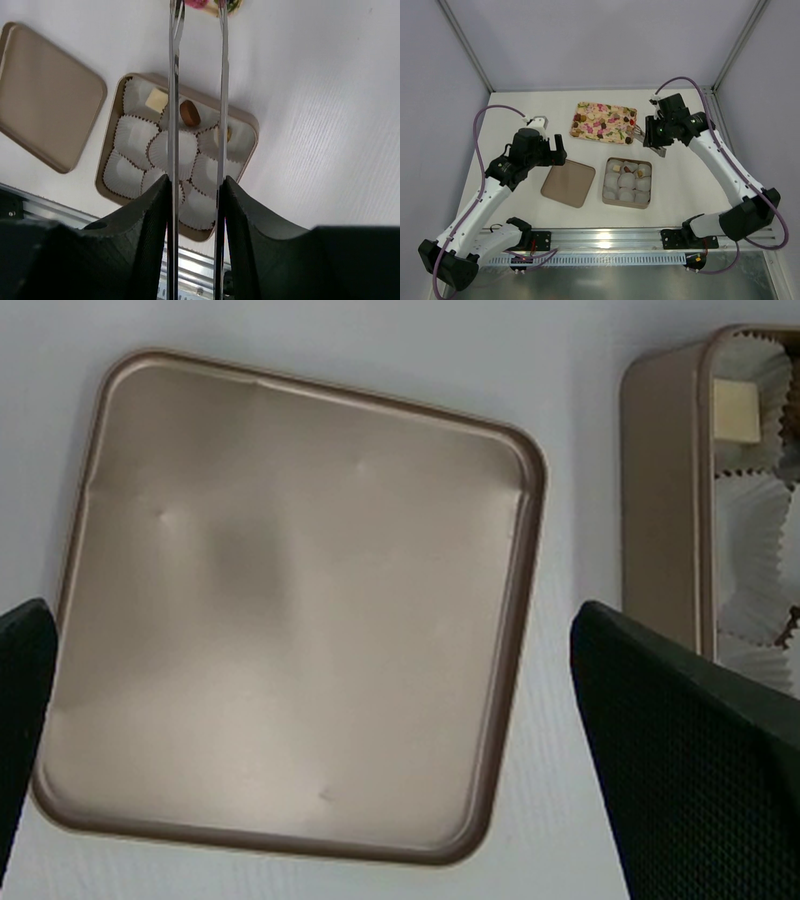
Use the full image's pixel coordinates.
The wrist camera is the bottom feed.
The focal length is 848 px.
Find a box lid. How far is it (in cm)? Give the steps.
Position in the image: (287, 602)
Edges: (250, 848), (331, 389)
Apparent size = √((331 - 250)² + (848 - 389)²) = 466 px
Real size ≈ 18.9 cm
Distance = focal length × real size / apparent size = 848 × 18.9 / 466 = 34.4 cm
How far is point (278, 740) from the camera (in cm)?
34.1
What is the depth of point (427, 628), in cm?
35.4
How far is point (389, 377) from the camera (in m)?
0.35
